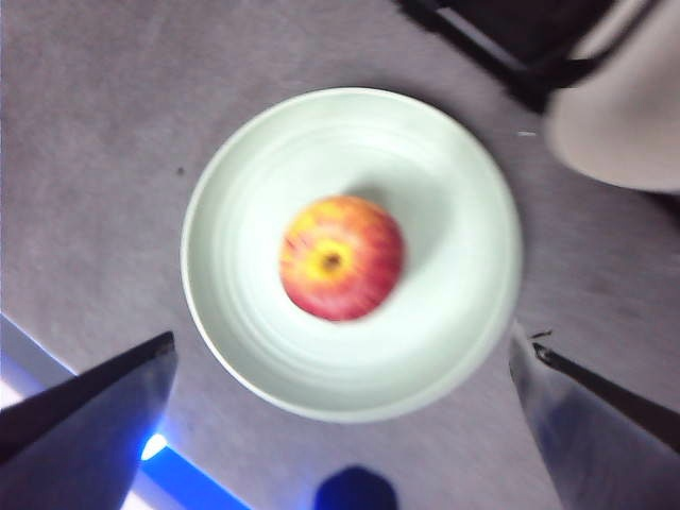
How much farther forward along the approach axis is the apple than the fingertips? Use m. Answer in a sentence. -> Measured along the approach axis, the fingertips are short of the apple by 0.111 meters.
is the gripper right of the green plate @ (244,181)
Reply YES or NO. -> YES
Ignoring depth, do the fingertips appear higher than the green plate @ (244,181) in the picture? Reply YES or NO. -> NO.
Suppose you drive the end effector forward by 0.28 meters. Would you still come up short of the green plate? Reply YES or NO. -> NO
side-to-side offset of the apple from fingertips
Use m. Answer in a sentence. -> Seen from the wrist camera, the apple is offset from the fingertips by 0.003 meters to the left.
